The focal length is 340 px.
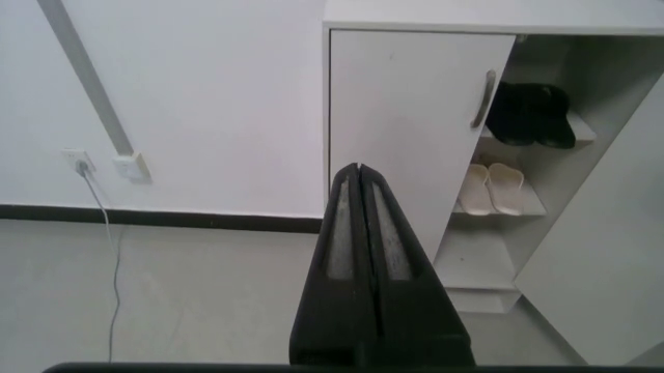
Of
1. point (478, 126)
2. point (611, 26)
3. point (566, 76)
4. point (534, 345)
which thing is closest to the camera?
point (611, 26)

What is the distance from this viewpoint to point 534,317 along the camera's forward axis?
946 millimetres

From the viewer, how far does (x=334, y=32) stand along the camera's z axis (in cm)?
42.7

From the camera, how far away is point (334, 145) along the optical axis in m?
0.550

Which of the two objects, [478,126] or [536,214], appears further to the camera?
[536,214]

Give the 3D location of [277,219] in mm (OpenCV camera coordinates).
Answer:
(-171, 88, 1091)

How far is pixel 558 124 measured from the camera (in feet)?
1.970

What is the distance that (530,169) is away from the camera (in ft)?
2.673

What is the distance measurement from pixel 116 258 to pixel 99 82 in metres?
0.556

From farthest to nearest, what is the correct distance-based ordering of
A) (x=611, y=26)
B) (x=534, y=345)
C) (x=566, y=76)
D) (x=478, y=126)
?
(x=534, y=345) > (x=566, y=76) > (x=478, y=126) > (x=611, y=26)

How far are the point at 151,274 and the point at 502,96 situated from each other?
1048mm

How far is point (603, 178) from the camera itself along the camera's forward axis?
1.887 feet

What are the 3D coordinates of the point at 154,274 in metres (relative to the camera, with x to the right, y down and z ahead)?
(-0.537, 0.250, 1.023)

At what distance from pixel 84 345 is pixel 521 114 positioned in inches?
45.96

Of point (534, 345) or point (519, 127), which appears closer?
point (519, 127)

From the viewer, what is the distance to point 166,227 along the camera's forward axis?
114.5cm

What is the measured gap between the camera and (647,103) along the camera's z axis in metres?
0.490

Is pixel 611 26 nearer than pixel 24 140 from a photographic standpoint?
Yes

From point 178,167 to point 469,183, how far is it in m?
0.782

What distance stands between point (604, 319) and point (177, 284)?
1.043 meters

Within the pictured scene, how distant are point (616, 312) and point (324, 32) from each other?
27.82 inches

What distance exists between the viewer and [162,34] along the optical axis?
71.1 cm

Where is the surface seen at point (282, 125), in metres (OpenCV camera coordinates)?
(-0.121, -0.167, 0.853)
